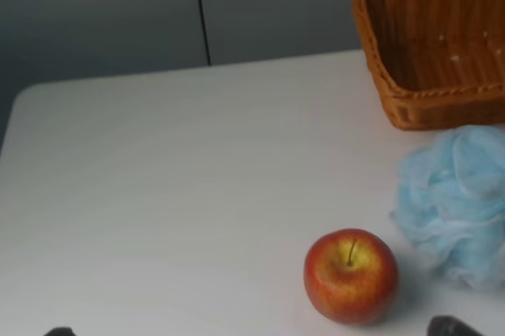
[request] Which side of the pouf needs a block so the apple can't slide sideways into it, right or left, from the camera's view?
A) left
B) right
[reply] A
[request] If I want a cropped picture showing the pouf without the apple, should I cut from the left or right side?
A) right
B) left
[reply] B
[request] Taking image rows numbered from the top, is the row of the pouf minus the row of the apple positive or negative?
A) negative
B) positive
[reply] A
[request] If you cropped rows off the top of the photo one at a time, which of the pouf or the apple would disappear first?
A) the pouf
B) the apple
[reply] A
